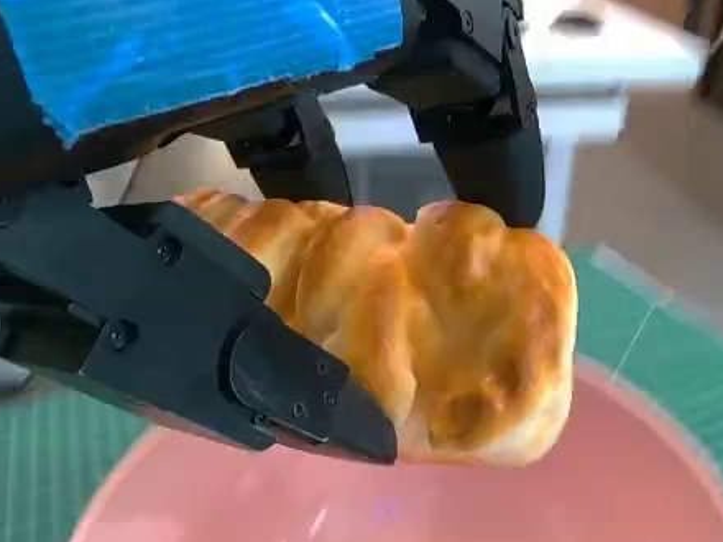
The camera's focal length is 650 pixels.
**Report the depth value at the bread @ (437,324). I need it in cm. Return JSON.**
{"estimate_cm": 12.4}

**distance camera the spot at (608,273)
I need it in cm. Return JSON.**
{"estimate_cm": 48.7}

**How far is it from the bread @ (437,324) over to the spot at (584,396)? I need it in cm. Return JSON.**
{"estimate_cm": 13.9}

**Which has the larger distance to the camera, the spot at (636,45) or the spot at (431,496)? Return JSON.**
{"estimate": "spot at (636,45)"}

